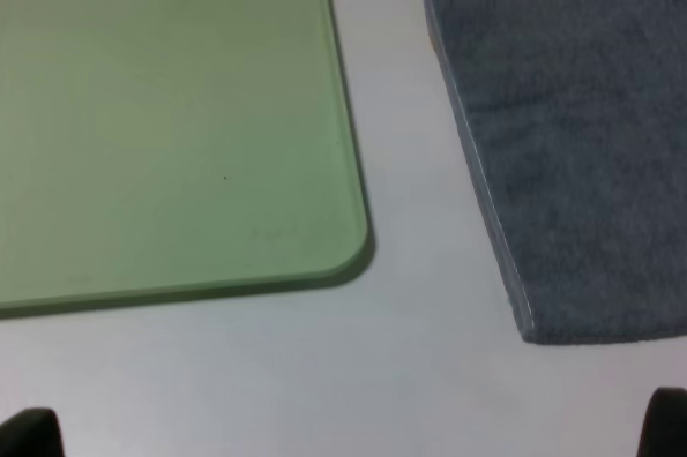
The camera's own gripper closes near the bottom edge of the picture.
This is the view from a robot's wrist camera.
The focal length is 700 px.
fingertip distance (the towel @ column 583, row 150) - 0.386 m
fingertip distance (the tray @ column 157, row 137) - 0.382 m
